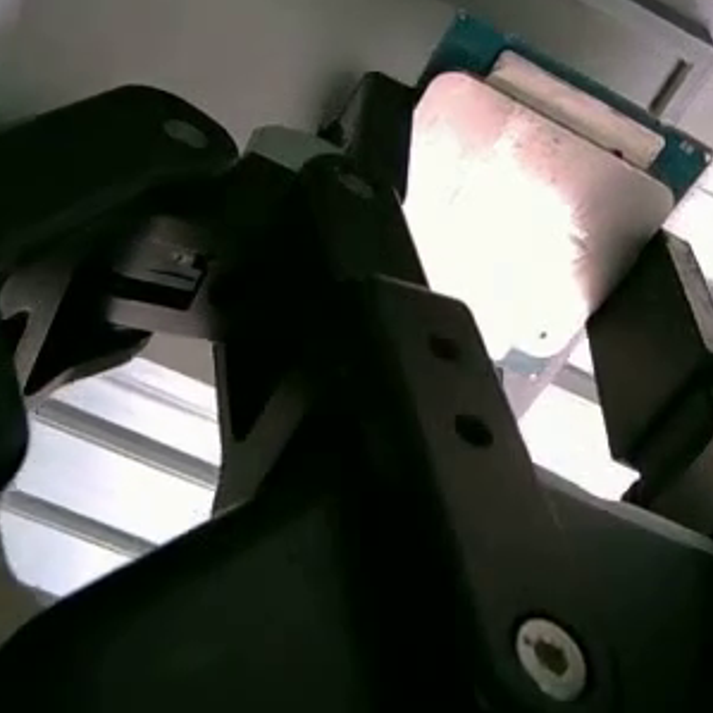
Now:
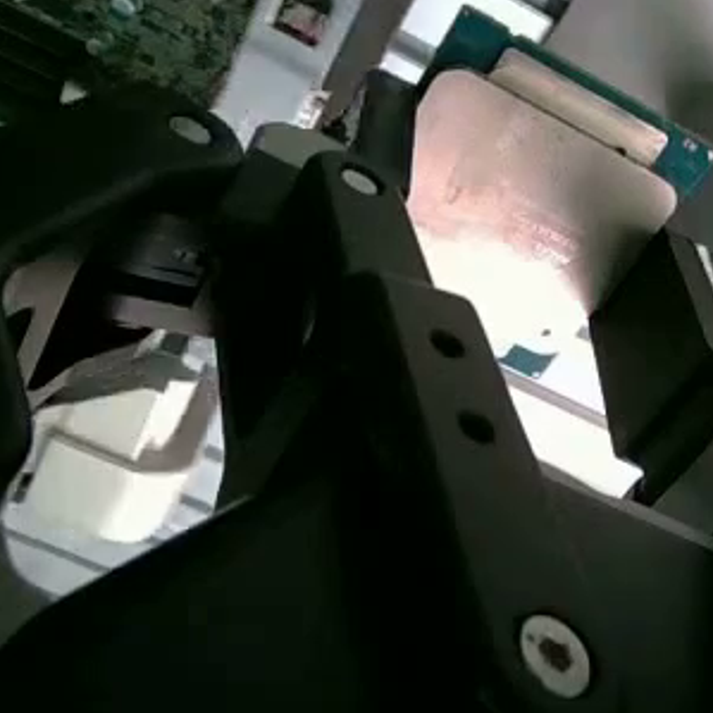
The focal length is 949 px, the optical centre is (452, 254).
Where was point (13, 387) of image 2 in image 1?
on the gripper
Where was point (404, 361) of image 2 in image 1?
on the gripper
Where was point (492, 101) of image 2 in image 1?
moved
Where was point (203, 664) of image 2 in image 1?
on the gripper
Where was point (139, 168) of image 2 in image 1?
on the gripper
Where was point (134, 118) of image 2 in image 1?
on the gripper
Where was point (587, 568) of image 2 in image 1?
on the gripper
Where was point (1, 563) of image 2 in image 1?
on the gripper
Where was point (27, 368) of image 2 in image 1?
on the gripper
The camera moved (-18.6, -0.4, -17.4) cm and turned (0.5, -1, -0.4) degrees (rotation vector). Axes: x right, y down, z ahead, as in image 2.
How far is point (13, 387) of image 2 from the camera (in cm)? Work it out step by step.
Same point in image 1: it moves with the camera, so can't triangulate
Depth ≈ 6.9 cm
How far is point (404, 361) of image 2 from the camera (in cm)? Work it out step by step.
Same point in image 1: it moves with the camera, so can't triangulate
Depth ≈ 8.3 cm
